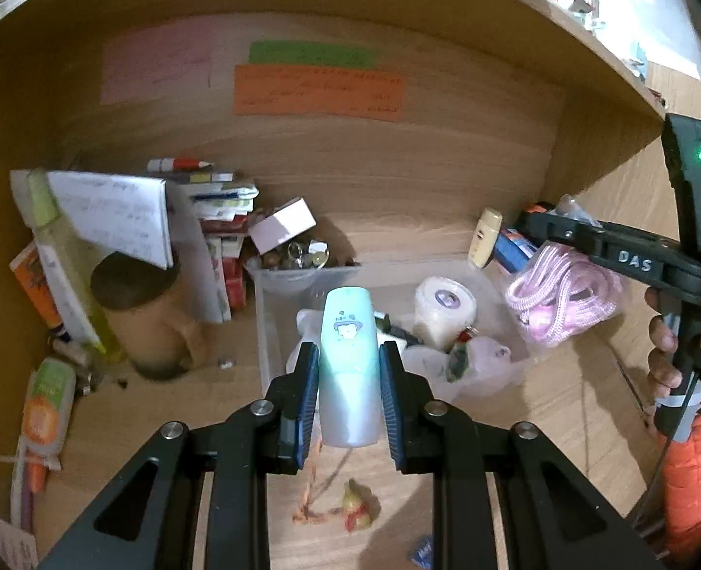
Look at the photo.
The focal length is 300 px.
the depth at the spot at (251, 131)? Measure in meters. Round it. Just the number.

0.31

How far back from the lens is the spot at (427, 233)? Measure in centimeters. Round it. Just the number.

47

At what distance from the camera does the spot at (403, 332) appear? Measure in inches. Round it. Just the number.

12

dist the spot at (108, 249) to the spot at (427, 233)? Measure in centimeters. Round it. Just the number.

44

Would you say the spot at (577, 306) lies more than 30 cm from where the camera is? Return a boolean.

false

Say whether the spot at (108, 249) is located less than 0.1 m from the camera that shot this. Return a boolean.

false

